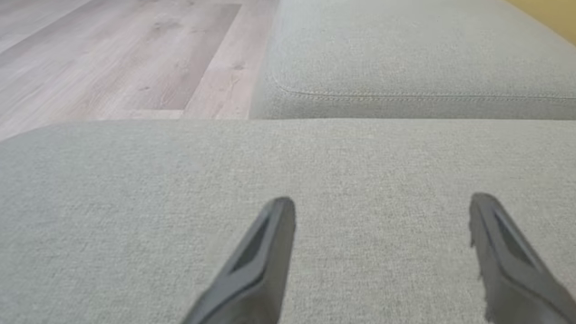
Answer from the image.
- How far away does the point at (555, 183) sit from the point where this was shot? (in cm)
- 30.0cm.
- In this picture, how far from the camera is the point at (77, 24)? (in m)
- 2.062m.
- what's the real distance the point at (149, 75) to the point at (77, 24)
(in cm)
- 72.4cm.
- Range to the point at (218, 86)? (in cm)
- 147.8cm.
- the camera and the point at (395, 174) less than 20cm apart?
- No.
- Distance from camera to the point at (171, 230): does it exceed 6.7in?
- Yes.
